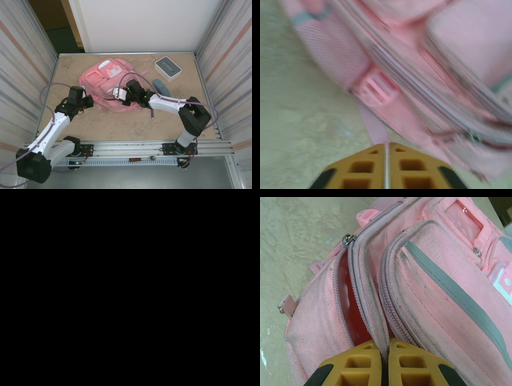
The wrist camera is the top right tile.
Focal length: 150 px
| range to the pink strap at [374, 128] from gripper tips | 12.8 centimeters |
